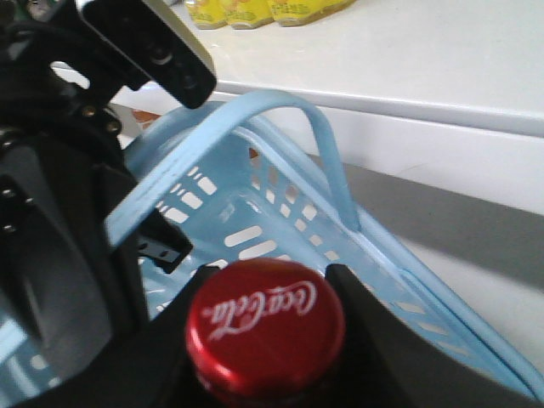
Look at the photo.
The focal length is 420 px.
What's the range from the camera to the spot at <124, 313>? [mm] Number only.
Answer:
119
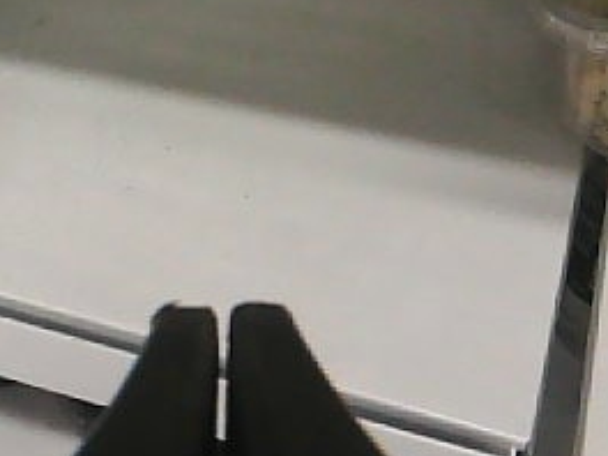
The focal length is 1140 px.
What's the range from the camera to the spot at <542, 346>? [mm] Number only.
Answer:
437
